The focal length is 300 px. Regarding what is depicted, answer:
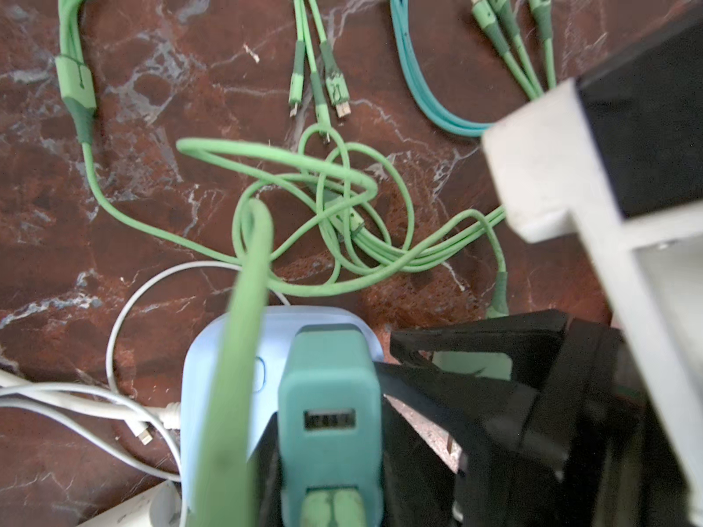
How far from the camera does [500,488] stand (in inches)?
3.10

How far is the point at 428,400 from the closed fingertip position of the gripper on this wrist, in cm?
3.3

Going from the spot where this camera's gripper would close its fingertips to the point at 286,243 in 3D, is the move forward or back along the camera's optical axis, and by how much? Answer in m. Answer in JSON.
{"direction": "forward", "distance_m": 0.076}

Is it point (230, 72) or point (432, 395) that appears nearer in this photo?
point (432, 395)

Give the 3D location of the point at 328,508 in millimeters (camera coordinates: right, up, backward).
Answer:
(-5, -52, -67)

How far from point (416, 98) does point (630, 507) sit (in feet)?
0.594

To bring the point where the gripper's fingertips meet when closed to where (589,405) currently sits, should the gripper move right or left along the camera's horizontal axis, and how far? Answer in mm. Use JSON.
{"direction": "right", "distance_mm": 69}

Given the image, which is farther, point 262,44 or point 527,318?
point 262,44

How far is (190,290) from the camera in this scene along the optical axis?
0.543 ft

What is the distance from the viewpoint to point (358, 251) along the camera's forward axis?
6.97 inches

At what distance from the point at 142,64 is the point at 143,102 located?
2.0 cm

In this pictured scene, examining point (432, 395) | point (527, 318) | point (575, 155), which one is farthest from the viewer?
point (527, 318)

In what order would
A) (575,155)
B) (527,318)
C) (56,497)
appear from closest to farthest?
1. (575,155)
2. (527,318)
3. (56,497)

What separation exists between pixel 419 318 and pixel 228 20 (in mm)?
200

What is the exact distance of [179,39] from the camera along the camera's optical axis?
6.42 inches

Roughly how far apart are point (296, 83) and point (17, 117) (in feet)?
0.510

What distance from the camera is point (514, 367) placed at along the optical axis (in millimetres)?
124

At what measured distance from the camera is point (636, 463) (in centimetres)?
7.2

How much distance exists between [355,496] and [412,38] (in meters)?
0.214

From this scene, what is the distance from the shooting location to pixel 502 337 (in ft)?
0.404

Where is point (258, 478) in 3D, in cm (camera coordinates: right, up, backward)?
(-2.1, -4.5, -6.5)

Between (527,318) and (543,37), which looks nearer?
(527,318)

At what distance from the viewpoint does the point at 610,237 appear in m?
0.064

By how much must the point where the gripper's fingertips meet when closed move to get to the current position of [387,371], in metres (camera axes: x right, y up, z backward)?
(0.020, 0.009, -0.027)

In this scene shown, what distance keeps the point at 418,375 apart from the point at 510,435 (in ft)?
0.125

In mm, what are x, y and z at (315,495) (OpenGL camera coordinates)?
(-9, -51, -69)

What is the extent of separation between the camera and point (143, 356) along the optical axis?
16.2cm
